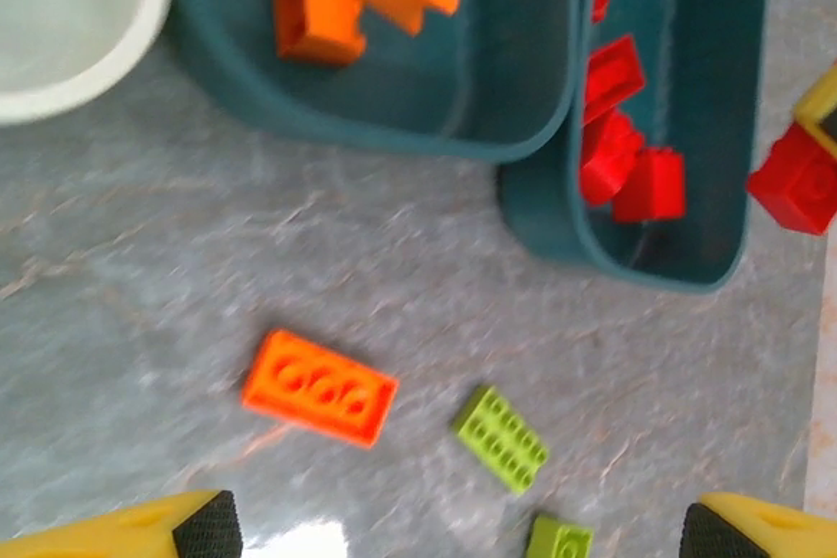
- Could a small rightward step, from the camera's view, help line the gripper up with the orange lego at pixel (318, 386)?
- No.
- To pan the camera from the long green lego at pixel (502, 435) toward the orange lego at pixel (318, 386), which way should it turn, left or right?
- Left.
